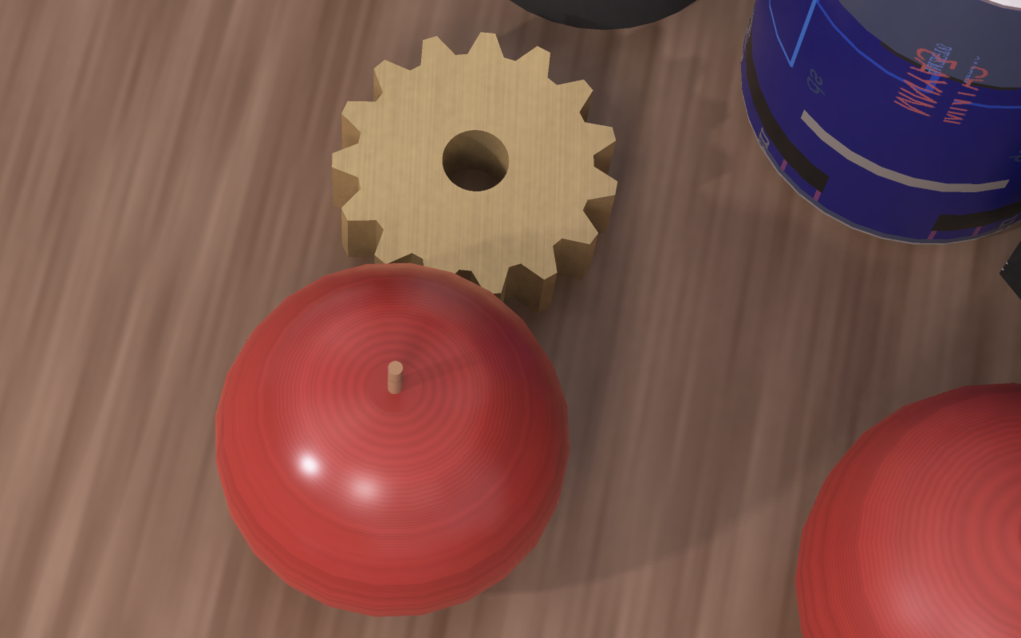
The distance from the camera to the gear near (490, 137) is 49.1 cm.
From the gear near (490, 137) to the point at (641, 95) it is 4.1 cm.
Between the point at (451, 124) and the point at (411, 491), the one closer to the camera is the point at (411, 491).
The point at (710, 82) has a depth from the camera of 51.8 cm.
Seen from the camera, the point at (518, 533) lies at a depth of 43.9 cm.
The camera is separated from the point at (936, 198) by 48.1 cm.
